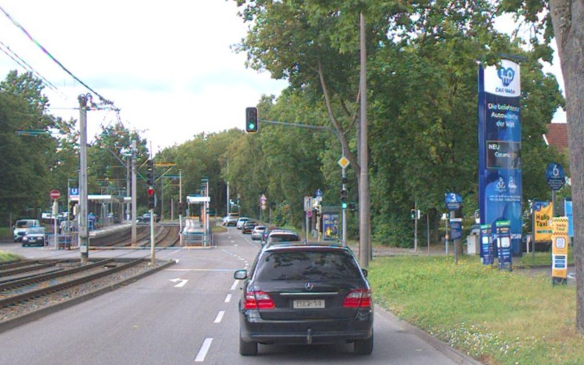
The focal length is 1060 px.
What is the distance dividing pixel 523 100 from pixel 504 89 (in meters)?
4.24

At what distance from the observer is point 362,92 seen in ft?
135

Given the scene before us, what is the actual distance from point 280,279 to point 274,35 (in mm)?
29520

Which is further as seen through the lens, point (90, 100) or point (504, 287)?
point (90, 100)

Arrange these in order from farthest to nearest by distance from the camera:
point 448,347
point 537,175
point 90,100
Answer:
point 90,100
point 537,175
point 448,347

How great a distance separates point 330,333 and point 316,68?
115 ft

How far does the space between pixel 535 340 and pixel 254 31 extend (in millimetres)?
33521

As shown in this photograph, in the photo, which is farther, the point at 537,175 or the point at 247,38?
the point at 537,175

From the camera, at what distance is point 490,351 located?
1250 cm

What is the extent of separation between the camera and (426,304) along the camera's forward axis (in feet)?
63.0

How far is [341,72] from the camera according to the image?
146 feet

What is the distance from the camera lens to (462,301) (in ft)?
63.3

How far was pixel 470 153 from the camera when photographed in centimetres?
4471

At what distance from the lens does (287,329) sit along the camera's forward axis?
12773 millimetres

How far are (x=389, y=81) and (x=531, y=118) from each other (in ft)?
26.1

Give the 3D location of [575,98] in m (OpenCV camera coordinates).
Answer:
(3.46, -0.97, 12.87)

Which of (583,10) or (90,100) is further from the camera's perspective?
(90,100)

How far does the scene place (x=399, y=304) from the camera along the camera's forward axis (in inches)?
818

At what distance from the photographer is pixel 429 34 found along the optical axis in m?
43.1

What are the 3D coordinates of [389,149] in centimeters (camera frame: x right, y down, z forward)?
(437, -140, 4778)

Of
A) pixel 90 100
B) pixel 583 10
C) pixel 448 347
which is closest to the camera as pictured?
pixel 583 10

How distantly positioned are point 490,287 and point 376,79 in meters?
22.0

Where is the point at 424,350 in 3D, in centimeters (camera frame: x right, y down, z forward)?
(182, 220, 1440)
